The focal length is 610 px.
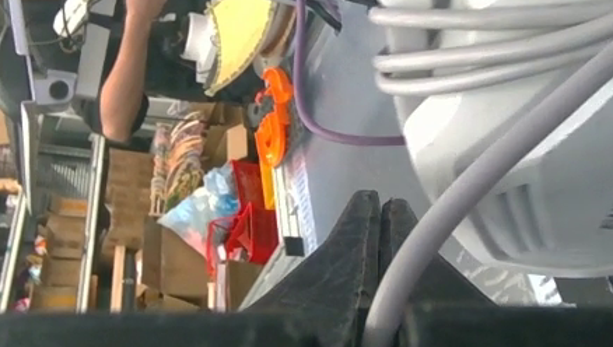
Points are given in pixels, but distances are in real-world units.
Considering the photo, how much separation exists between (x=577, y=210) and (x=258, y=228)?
9.826ft

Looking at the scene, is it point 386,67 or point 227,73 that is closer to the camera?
point 386,67

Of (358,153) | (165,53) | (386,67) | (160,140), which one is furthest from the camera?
(160,140)

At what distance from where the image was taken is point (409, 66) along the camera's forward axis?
12.5 cm

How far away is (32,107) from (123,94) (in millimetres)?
779

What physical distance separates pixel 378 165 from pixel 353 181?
64 mm

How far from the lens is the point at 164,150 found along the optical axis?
3.92 m

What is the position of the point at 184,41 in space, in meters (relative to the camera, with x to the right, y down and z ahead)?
(-0.277, -0.308, 1.436)

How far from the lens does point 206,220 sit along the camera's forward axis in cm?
333.9

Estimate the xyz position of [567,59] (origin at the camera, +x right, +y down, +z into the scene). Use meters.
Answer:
(0.049, -0.021, 0.106)

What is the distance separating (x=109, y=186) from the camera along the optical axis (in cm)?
397.4

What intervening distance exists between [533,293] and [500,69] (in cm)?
34.8

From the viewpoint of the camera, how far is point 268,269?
89.2 centimetres

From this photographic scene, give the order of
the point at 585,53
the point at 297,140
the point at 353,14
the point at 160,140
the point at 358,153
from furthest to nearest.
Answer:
the point at 160,140 > the point at 297,140 > the point at 353,14 > the point at 358,153 > the point at 585,53

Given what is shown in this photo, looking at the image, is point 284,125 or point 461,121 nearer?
point 461,121

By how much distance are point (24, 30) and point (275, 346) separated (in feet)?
2.29

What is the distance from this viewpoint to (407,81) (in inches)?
5.09

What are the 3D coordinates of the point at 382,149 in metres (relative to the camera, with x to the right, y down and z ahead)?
(0.086, -0.027, 0.667)

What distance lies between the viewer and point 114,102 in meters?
1.41

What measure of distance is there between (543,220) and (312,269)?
58mm

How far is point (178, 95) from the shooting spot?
1.71 m

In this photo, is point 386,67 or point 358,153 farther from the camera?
point 358,153

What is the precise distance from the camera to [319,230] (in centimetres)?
80.3
